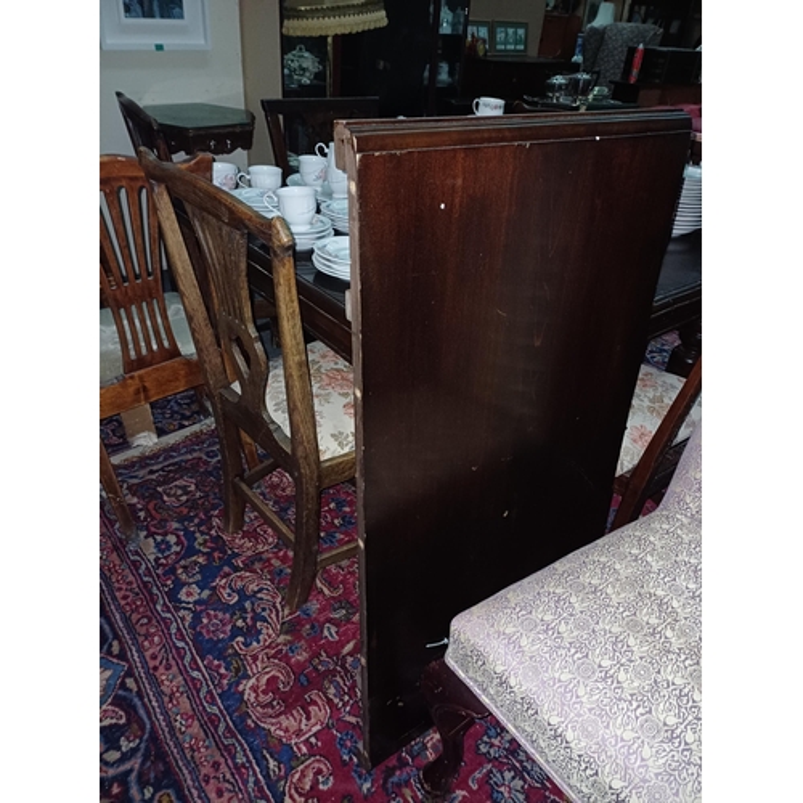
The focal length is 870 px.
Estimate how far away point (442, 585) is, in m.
1.685
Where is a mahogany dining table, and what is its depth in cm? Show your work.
Position in the image: (339, 326)
Opposite edges: (259, 294), (699, 291)
Size in pixels = sqrt((699 - 259)**2 + (294 - 291)**2) = 440 px
Real size ~ 94.9 cm
Depth = focal length * real size / size in pixels = 870 * 94.9 / 440 = 187.6 cm
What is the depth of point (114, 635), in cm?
201.9
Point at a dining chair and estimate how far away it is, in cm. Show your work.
Position in the image: (257, 383)
Opposite edges: (148, 151), (305, 598)
Size in pixels = sqrt((305 - 148)**2 + (598 - 151)**2) = 474 px
Real size ~ 103.4 cm
Depth = focal length * real size / size in pixels = 870 * 103.4 / 474 = 189.8 cm
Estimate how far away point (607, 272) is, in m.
1.563
